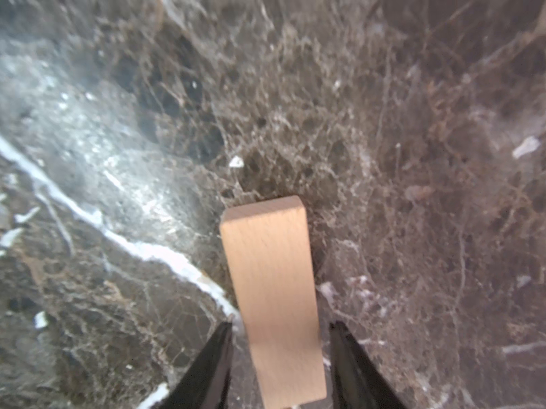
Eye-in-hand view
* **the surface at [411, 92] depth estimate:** 82 millimeters.
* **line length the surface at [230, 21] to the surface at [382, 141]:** 64 millimeters.
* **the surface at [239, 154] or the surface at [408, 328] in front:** The surface at [239, 154].
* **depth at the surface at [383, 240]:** 99 millimeters.
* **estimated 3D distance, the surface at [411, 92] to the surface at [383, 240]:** 56 millimeters.
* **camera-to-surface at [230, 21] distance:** 71 millimeters.
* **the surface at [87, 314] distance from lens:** 97 millimeters.
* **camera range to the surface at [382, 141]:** 86 millimeters.
